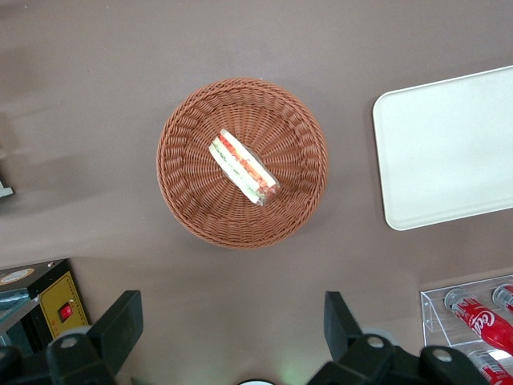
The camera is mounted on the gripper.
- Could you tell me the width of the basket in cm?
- Approximately 29.3 centimeters.
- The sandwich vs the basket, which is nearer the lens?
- The sandwich.
